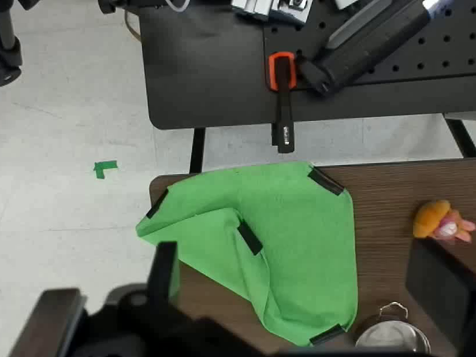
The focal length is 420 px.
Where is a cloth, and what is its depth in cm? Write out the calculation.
Location: (305, 249)
Endpoints: (192, 176), (357, 297)
Span in pixels = sqrt((357 - 192)**2 + (297 - 176)**2) = 205 px
Physical span ~ 27.5 cm
Depth = focal length * physical span / span in pixels = 420 * 27.5 / 205 = 56.3 cm
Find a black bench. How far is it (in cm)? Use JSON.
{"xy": [212, 75], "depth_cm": 48.8}
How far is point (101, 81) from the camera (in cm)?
126.2
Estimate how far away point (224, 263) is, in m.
0.593
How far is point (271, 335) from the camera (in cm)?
62.5
